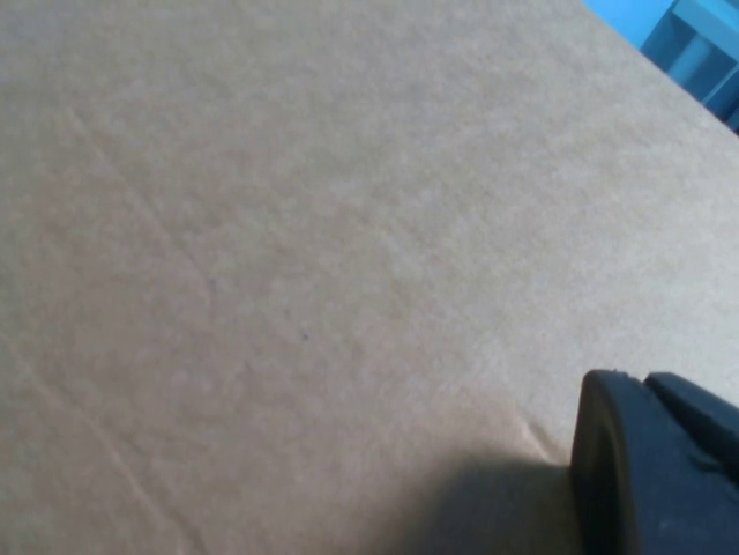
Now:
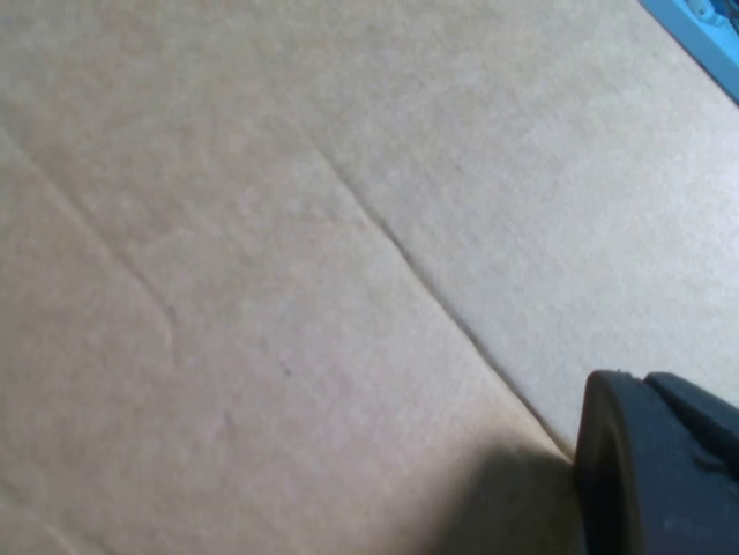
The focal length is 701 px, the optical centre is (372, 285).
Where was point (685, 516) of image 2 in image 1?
on the gripper
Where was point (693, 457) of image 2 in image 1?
on the gripper
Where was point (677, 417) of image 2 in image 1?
on the gripper
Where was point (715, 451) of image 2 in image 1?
on the gripper
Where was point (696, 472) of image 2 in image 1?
on the gripper
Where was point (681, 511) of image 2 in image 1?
on the gripper
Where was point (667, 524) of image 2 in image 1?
on the gripper
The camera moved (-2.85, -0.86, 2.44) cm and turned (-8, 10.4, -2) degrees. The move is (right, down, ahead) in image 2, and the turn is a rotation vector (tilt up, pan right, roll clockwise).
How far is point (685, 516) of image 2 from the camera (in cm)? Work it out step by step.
Same point in image 1: it moves with the camera, so can't triangulate
Estimated depth ≈ 7.7 cm
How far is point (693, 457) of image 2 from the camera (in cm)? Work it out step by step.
Same point in image 1: it moves with the camera, so can't triangulate
Estimated depth ≈ 9.0 cm
